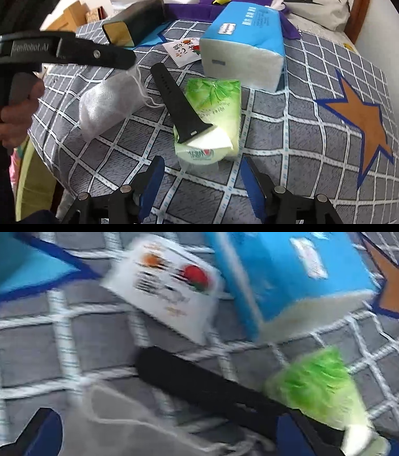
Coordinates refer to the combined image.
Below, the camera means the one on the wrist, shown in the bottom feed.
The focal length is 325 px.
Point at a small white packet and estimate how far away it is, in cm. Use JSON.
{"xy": [165, 282], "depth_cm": 20.0}
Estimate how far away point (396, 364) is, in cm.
22.2
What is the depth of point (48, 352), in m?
0.162
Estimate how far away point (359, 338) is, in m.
0.229
